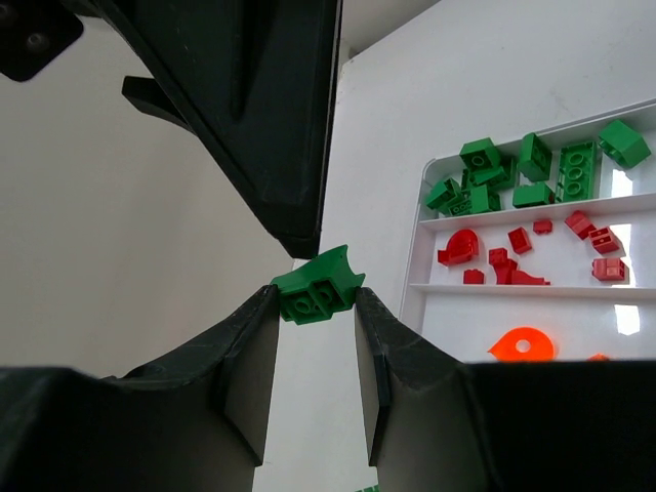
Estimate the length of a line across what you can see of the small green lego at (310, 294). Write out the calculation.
Actual size ≈ 3.0 cm
Edges: (280, 309), (353, 273)
Apparent size = √((353 − 280)² + (309 − 273)²) = 81 px
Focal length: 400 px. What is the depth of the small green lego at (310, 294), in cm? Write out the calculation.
Distance = focal length × actual size / apparent size = 400 × 3.0 / 81 = 14.8 cm
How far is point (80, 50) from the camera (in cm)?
53.8
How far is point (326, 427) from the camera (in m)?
0.555
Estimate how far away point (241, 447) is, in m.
0.093
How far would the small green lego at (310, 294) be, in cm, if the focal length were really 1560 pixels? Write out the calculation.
Distance = focal length × actual size / apparent size = 1560 × 3.0 / 81 = 57.8 cm
